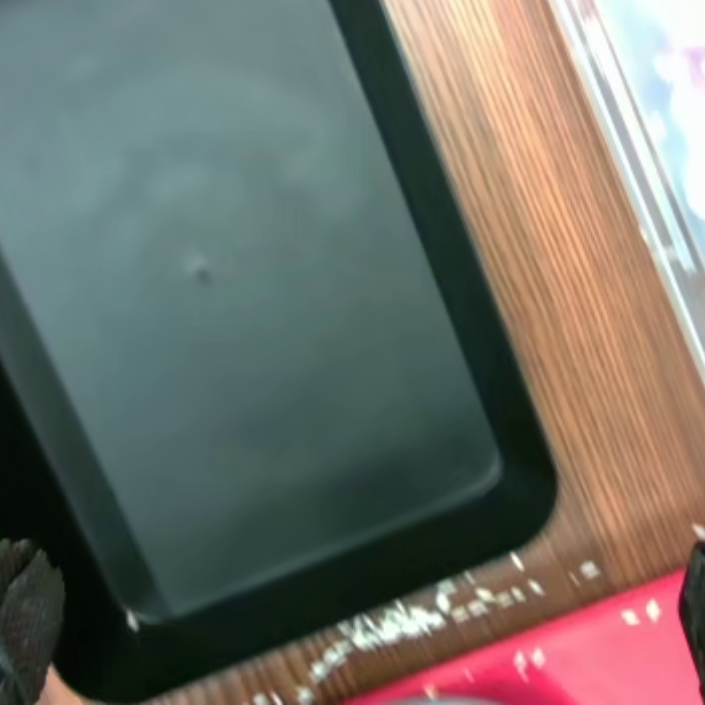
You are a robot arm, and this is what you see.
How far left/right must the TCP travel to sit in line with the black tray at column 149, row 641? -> left 8.6 centimeters
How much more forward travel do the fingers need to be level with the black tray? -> about 10.7 centimeters
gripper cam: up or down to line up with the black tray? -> down
